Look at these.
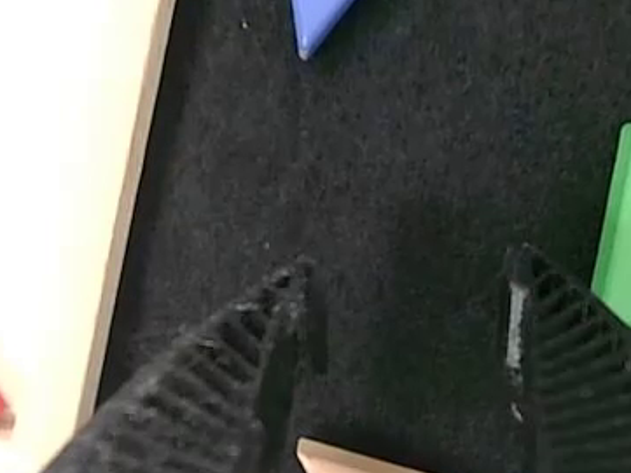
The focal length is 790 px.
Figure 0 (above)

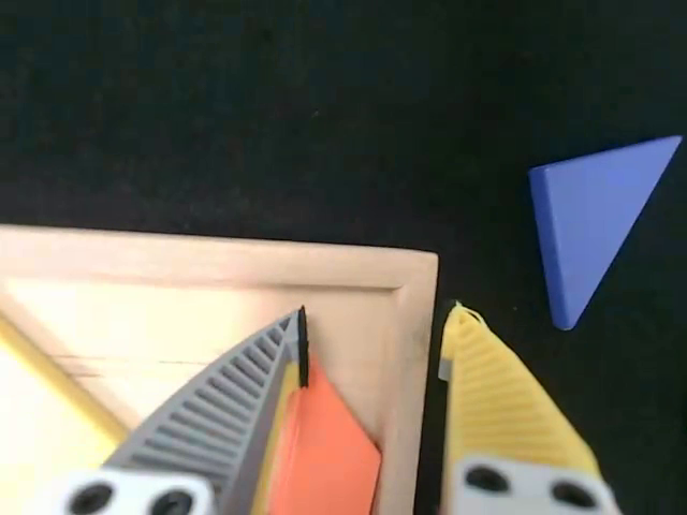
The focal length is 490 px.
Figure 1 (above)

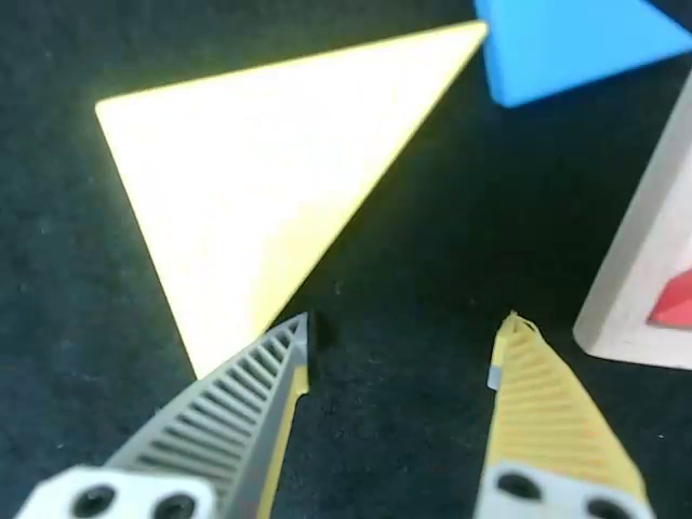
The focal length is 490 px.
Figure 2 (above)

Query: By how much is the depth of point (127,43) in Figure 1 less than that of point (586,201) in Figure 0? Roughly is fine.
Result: 3 centimeters
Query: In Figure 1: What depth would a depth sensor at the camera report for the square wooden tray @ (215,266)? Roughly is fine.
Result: 12 centimeters
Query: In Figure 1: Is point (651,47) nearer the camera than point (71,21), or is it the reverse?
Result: point (71,21)
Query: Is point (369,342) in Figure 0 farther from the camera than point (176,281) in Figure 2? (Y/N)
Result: Y
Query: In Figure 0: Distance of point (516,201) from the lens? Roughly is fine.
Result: 14 centimeters
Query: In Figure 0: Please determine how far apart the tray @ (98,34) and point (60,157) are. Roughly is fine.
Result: 2 centimeters
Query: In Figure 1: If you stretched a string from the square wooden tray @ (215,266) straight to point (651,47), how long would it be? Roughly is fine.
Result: 13 centimeters
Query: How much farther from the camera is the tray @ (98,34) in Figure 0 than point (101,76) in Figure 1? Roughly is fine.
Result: 3 centimeters
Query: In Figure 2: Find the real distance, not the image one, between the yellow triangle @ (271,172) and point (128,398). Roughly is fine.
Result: 7 centimeters
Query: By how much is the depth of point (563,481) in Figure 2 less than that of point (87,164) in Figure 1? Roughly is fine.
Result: 4 centimeters
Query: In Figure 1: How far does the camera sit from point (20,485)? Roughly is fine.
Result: 12 centimeters
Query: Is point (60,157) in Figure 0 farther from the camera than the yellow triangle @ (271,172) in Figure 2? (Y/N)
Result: Y
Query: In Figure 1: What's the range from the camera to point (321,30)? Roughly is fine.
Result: 12 centimeters
